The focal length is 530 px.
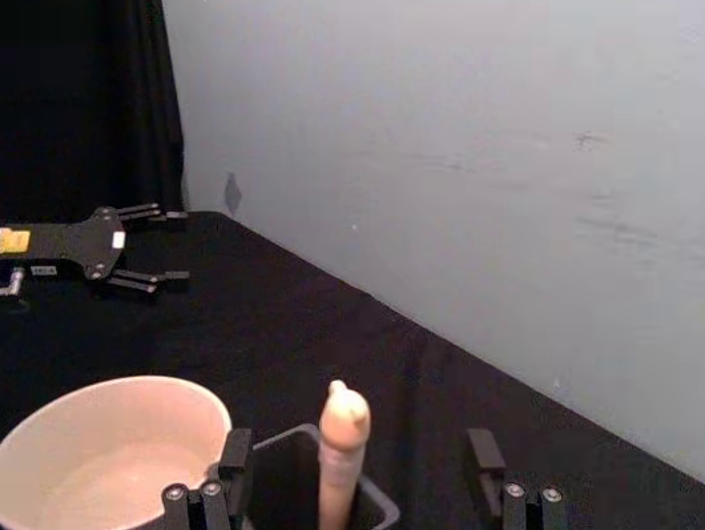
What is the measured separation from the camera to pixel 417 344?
1.758 feet

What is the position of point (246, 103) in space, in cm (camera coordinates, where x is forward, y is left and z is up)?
(78.8, 15.9, 24.3)

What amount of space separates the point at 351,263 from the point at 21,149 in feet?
2.121

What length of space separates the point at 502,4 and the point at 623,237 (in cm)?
20.6

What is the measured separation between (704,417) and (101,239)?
0.474 meters

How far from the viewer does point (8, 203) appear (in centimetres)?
90.1

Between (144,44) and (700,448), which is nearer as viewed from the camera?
(700,448)

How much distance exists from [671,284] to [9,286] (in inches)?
18.86

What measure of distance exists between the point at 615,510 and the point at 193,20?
2.892ft

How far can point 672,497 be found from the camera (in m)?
0.356

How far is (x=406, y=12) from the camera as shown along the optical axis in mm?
503

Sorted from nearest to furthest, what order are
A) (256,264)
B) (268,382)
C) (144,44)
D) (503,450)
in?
(503,450), (268,382), (256,264), (144,44)

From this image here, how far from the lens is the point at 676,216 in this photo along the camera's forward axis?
357 mm

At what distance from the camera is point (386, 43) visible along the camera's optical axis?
53.3cm

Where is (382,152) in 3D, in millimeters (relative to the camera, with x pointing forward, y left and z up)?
(577, -32, 123)

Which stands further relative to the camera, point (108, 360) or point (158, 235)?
point (158, 235)

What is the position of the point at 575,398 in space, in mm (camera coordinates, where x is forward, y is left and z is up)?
(453, -192, -115)

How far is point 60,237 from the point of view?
1.354ft

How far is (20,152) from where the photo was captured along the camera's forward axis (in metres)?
0.892

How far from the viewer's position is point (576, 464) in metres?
0.384

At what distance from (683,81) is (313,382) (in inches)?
14.00

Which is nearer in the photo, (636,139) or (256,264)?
(636,139)

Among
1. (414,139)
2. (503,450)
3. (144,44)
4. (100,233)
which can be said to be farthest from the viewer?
(144,44)
